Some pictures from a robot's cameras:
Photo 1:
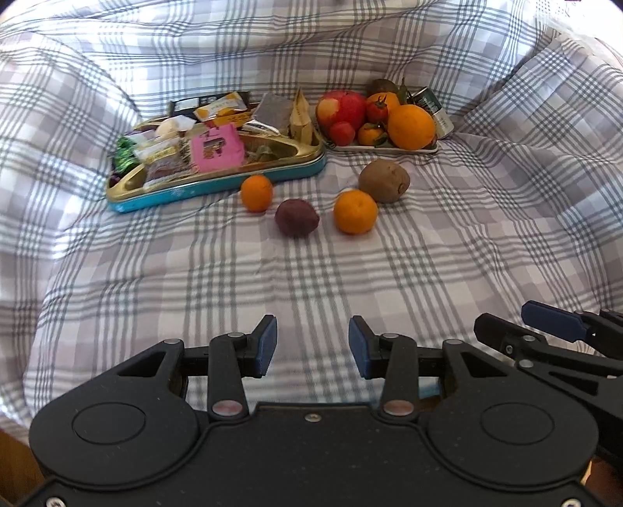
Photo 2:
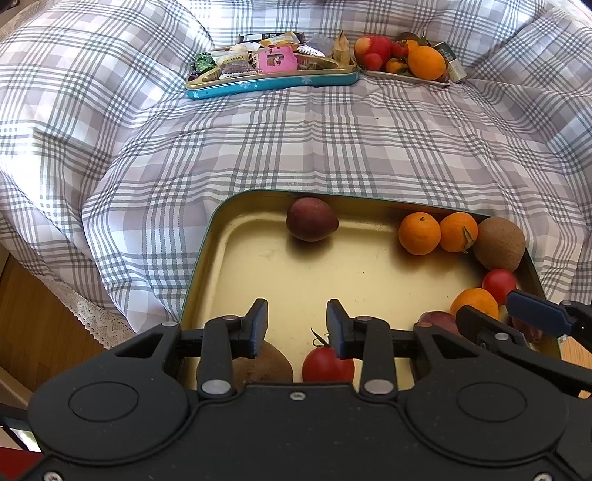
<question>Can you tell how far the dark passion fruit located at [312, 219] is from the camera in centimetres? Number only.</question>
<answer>22.2</answer>
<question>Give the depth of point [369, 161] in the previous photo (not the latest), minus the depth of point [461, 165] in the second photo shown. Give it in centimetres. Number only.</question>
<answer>9.8</answer>
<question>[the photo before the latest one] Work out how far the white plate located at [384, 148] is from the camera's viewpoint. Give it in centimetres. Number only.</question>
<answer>38.4</answer>
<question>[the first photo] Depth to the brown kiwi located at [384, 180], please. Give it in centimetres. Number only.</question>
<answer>30.0</answer>
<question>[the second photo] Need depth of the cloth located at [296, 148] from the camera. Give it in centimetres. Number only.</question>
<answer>29.9</answer>
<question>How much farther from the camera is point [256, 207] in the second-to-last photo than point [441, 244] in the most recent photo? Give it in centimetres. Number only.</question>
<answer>6.6</answer>
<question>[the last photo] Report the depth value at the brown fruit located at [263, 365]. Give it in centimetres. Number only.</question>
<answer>15.0</answer>
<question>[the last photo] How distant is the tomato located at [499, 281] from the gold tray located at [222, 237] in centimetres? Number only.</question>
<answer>25.1</answer>
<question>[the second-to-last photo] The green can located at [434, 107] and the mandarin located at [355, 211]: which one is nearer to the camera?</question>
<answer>mandarin</answer>
